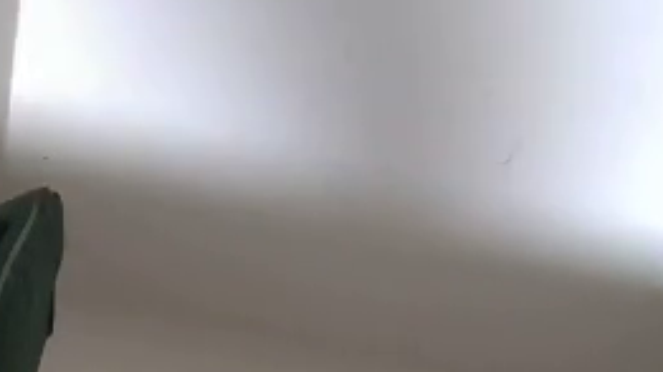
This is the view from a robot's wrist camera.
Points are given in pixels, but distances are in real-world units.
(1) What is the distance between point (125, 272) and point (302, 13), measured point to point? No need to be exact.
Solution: 135 millimeters
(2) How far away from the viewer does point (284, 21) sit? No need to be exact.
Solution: 351 millimeters
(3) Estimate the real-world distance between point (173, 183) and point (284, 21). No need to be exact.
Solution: 83 millimeters
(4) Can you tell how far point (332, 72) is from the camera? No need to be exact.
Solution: 354 millimeters
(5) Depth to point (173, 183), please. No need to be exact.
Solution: 359 millimeters
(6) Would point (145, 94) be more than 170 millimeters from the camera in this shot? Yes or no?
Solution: yes
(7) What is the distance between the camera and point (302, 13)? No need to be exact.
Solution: 350 millimeters
